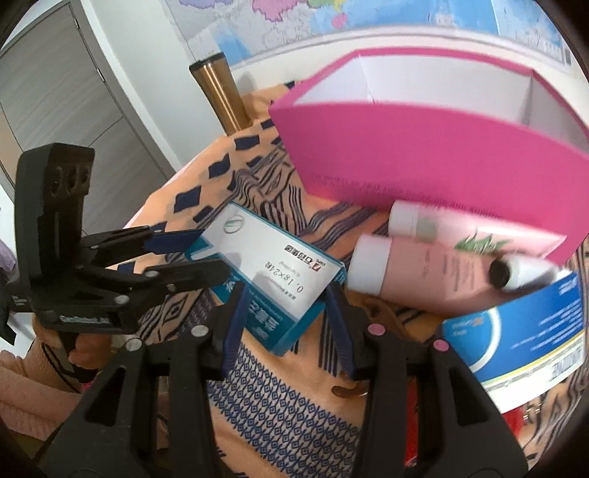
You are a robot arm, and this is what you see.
the spot at pixel (443, 232) depth	12.7 cm.
range the spot at pixel (281, 171) to the spot at pixel (302, 316)	20.9 cm.
the spot at pixel (281, 171) depth	28.7 cm.
measured depth of the spot at pixel (312, 254)	12.4 cm.
measured distance the spot at pixel (180, 150) to the spot at pixel (443, 232)	134.5 cm.
the spot at pixel (432, 179) z distance from camera	13.2 cm.
